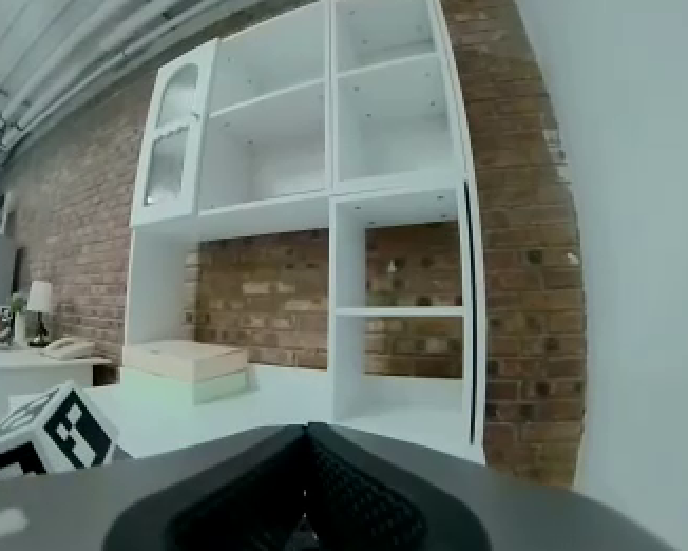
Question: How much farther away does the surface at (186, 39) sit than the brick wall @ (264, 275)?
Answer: About 39.2 centimeters further away.

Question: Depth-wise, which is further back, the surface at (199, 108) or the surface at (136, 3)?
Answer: the surface at (136, 3)

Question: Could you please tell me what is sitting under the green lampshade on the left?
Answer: The lampshade is white, not green.

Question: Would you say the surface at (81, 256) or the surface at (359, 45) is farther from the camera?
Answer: The surface at (81, 256), by depth.

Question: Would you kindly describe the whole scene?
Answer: A tall white shelving unit with a desk surface stands against a brick wall, and its shelves look mostly empty. A pale two-tone box and a cube with black-and-white markers are in front of it, while a lamp and a telephone sit on another surface to the left. Pipes run along the ceiling, and dark gripper fingers are visible at the bottom.

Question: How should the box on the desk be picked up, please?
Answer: Grip opposite sides and keep it level.

